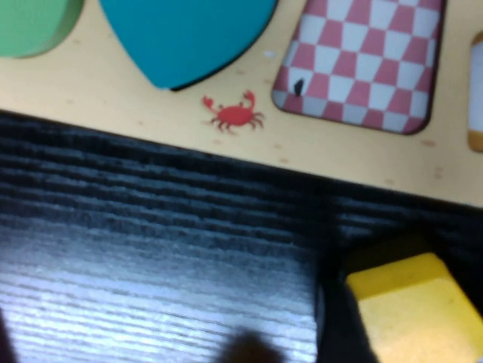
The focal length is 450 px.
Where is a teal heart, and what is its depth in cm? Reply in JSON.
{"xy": [179, 41], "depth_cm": 8.9}
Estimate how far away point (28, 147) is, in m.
0.114
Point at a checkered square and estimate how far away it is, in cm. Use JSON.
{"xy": [361, 56], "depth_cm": 9.6}
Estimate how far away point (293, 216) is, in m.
0.113
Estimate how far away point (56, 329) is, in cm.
13.2
